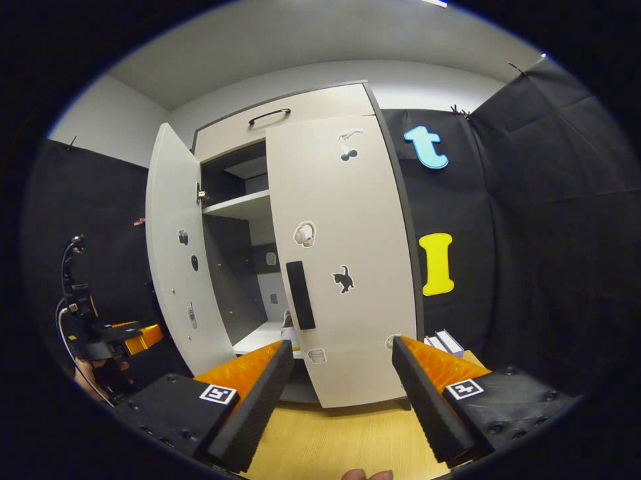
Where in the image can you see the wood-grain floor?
(336,439)

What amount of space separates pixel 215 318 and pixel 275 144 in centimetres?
49.6

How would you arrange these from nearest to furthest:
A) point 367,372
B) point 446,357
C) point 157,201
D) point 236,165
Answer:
point 446,357
point 157,201
point 367,372
point 236,165

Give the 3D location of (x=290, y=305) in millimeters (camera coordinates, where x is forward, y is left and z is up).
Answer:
(400, 60, -144)

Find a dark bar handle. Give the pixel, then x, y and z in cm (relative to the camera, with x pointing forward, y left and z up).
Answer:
[301,295], at (39.7, 3.7, -11.9)

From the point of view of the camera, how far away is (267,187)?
0.788 meters

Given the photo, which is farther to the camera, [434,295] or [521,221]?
[434,295]

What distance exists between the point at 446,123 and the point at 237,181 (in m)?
1.149

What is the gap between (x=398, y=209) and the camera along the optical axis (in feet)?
1.327

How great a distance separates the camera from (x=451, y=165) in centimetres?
88.4

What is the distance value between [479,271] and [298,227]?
3.161 feet

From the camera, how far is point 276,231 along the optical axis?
41.7 cm

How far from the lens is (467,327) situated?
33.40 inches

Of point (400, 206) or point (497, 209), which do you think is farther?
point (497, 209)

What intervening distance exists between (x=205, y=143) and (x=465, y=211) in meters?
1.116

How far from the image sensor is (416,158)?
0.913m

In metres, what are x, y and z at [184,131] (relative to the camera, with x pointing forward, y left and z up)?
(1.136, 1.008, 0.899)

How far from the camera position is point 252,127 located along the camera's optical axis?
1.573 ft

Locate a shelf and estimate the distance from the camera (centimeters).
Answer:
[238, 205], 54.3 centimeters

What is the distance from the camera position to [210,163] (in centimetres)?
52.1
